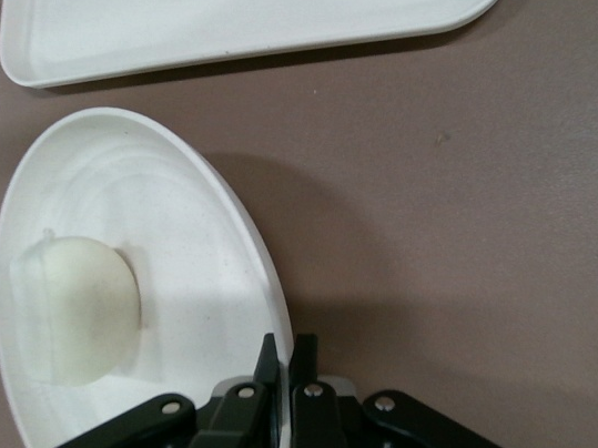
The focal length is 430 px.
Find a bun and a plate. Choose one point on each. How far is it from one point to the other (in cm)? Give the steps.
Bun: at (78, 312), depth ≈ 18.7 cm
Plate: at (184, 268), depth ≈ 20.5 cm
Gap across the image ≈ 4.5 cm
Depth gap = 20.5 - 18.7 = 1.8 cm
Total distance = √(gap across the image² + depth gap²) = √(4.5² + 1.8²) = 4.8 cm
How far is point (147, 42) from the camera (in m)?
0.237
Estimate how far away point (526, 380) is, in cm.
15.8
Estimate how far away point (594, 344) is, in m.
0.152
